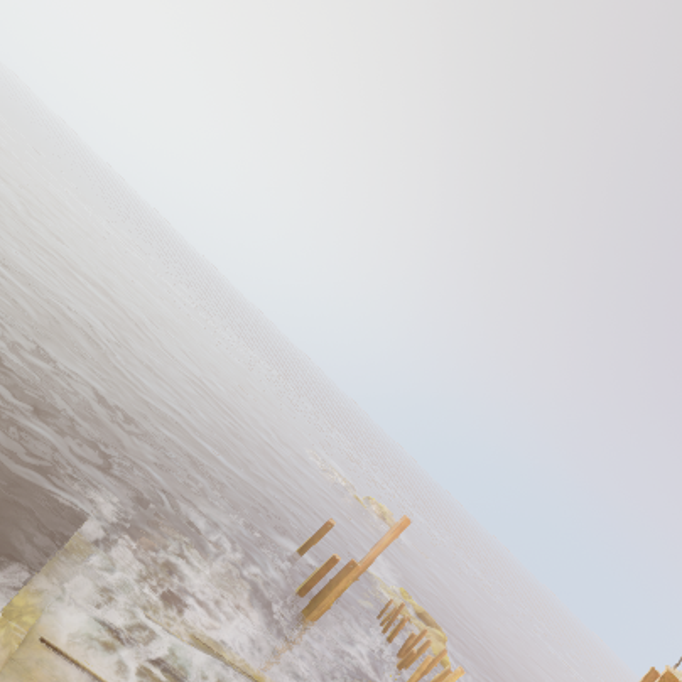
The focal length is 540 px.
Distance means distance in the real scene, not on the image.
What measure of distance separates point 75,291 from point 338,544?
81.9 ft

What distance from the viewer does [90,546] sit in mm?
14147

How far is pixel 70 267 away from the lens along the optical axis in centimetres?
4471

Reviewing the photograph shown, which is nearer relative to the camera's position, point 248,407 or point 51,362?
point 51,362

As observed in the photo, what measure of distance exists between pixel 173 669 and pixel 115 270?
5498 centimetres

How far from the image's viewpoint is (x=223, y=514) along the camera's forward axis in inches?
1000

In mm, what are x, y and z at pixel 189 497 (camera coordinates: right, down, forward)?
(-6338, 6837, 24062)

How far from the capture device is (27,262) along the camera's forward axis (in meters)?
36.2

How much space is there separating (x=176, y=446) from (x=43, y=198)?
47.9m

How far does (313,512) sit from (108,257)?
4231 centimetres

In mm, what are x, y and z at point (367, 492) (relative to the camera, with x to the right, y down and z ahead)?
(3961, 20779, 72779)

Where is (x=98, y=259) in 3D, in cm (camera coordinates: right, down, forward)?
(-2427, -814, 5923)

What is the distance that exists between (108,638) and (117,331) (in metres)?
30.0

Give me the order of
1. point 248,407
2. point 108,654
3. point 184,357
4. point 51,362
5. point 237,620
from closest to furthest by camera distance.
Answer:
point 108,654
point 237,620
point 51,362
point 184,357
point 248,407

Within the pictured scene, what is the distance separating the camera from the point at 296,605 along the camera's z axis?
75.0 ft

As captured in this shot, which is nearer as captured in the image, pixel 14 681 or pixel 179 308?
pixel 14 681

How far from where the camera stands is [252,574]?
22130 mm

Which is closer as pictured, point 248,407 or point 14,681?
point 14,681

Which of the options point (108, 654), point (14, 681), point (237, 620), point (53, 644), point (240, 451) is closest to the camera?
point (14, 681)

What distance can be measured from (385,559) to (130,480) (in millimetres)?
29762

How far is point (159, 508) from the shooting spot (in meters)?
20.9

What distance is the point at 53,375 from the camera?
24.0m

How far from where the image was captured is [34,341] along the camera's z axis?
84.2ft
